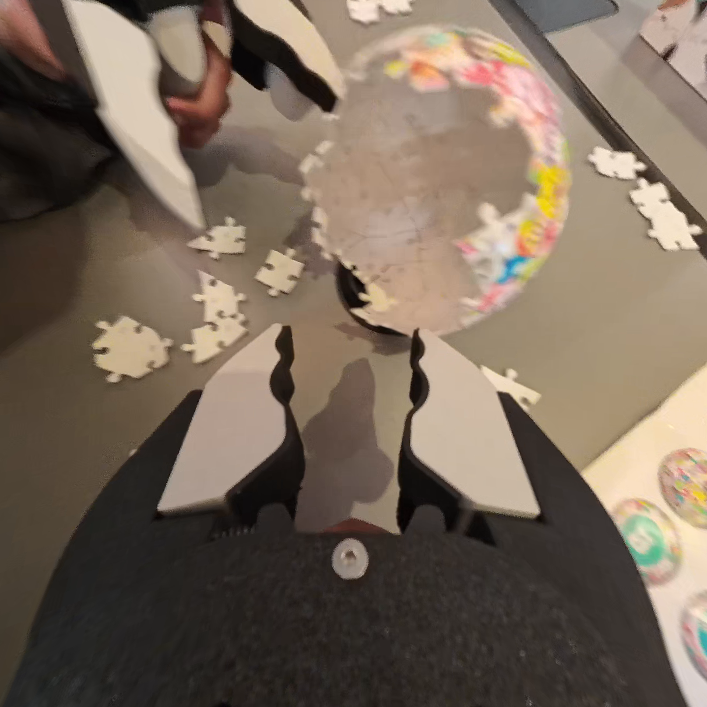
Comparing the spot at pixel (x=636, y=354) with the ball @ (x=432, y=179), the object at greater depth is the spot at pixel (x=636, y=354).
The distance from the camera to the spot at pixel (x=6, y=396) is 19.9 cm.
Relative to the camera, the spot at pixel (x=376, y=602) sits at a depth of 4.4 cm.
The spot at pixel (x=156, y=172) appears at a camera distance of 13.6 cm.
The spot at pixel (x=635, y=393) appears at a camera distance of 19.9 cm.
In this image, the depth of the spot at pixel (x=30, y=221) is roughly 23.6 cm.
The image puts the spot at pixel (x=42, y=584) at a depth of 17.0 cm.
